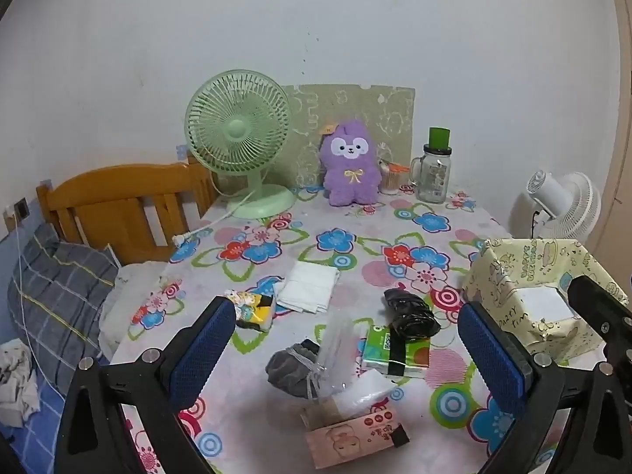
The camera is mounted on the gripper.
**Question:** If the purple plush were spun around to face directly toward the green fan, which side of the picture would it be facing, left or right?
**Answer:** left

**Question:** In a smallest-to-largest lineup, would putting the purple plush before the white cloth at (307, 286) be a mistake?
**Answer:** yes

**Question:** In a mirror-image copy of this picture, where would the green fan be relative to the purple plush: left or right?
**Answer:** right

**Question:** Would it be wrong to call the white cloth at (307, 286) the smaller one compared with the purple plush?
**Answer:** no

